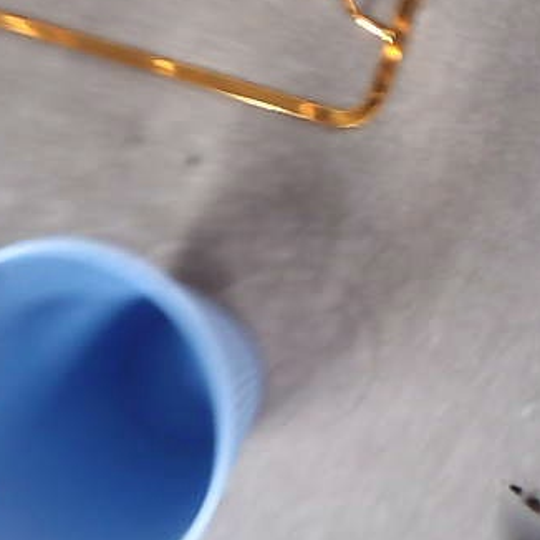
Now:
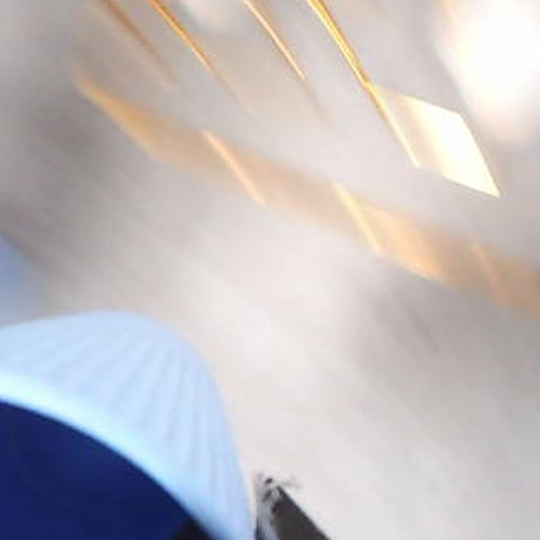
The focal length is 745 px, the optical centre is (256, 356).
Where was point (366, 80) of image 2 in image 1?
out of view
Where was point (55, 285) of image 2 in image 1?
out of view
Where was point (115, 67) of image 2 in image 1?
out of view
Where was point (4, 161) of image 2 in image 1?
out of view
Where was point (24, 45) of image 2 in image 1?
out of view
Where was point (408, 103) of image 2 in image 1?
out of view
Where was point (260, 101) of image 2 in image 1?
out of view
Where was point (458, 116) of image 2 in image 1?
out of view
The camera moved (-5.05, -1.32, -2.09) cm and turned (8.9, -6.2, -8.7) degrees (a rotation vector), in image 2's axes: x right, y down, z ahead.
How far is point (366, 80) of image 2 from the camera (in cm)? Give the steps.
In image 1: out of view, so can't triangulate
Depth by eye ~ 30.8 cm
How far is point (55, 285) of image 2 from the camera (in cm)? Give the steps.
In image 1: out of view, so can't triangulate
Depth by eye ~ 34.5 cm
